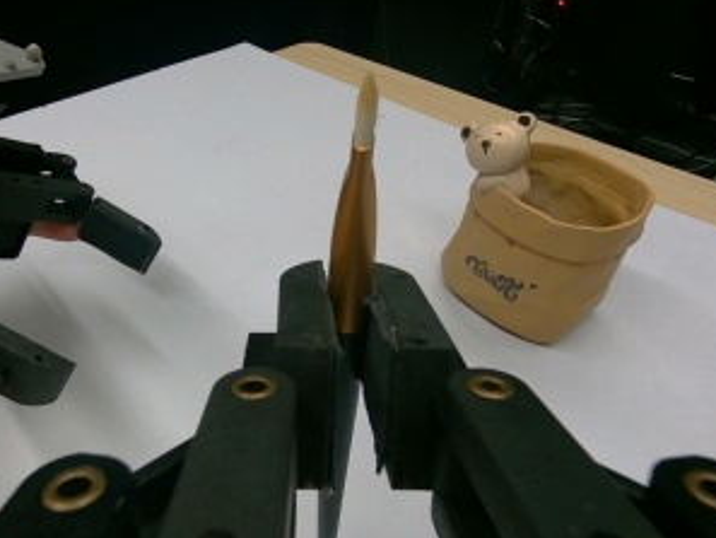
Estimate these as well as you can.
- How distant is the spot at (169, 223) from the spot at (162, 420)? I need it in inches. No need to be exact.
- Close to 6 inches.
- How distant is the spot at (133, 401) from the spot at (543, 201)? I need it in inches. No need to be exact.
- Close to 9 inches.
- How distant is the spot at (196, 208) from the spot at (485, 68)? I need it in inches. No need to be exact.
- Close to 62 inches.
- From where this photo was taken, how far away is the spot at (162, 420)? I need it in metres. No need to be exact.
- It's roughly 0.24 metres from the lens.
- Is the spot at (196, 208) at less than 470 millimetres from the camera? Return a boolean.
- True
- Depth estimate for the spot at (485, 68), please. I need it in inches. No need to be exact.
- Around 68 inches.
